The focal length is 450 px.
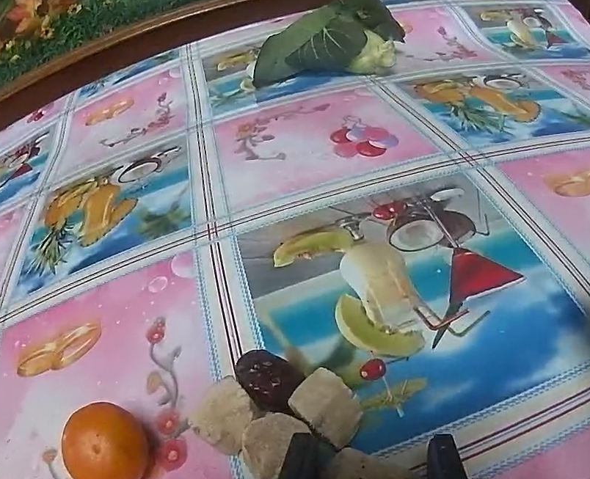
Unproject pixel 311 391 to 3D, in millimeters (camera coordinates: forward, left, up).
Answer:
(130, -4, -45)

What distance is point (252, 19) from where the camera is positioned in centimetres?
109.4

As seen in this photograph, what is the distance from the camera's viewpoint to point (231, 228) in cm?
23.3

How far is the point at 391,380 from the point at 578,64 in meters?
0.407

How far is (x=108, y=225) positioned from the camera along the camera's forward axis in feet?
0.874

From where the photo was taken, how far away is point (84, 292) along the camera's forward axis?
22.1cm

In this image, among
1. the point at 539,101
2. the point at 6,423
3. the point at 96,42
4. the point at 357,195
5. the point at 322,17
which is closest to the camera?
the point at 6,423

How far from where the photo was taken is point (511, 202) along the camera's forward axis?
210mm

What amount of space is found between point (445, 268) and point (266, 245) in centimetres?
8.4

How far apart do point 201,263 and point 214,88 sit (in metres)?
0.251

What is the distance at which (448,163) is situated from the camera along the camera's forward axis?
9.60 inches

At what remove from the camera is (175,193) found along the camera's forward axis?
275mm

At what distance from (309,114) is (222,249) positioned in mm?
149

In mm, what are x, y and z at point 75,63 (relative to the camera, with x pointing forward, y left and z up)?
(1035, 588, 484)

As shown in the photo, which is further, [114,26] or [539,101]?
[114,26]

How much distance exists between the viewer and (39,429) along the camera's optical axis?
0.533 ft

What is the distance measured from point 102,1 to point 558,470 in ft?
4.443

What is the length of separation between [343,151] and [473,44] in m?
0.260

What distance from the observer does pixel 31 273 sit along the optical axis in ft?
0.819

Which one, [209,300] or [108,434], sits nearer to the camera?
[108,434]

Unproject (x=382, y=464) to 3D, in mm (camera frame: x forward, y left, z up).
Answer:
(104, -21, -57)

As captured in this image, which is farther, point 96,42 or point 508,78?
point 96,42

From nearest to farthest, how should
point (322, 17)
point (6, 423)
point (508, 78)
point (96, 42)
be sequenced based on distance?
point (6, 423), point (508, 78), point (322, 17), point (96, 42)
